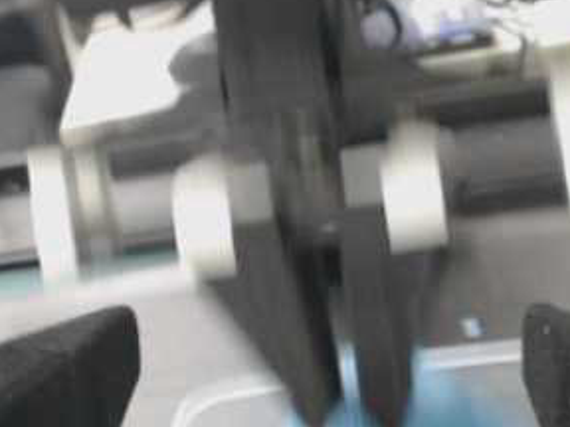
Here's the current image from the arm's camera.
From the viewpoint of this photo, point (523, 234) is 0.74 m away.
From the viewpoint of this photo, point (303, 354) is 0.26 m away.
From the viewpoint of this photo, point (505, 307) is 0.67 m away.
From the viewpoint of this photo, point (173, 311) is 0.70 m away.
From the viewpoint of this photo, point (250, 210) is 0.26 m away.
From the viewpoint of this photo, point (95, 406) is 0.14 m away.
